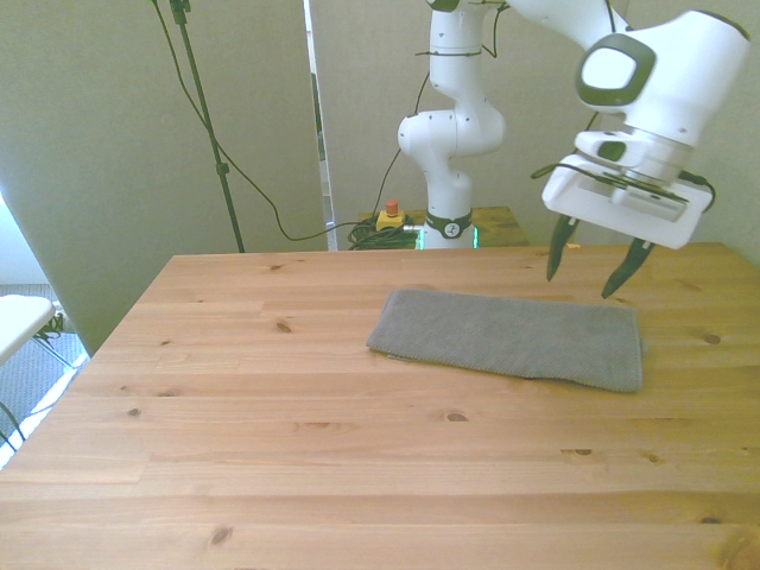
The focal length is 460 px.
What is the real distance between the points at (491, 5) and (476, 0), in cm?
3.7
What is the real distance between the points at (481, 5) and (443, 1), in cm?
7.3
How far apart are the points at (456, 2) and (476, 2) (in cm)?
4.1
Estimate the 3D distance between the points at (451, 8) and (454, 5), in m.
0.009
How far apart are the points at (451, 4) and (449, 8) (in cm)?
1.2
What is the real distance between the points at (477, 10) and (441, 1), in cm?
7.8
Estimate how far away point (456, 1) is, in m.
0.799
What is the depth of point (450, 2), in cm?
80.1
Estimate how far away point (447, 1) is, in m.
0.800
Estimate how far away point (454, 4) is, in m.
0.804
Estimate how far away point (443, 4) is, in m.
0.808
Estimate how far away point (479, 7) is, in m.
0.829
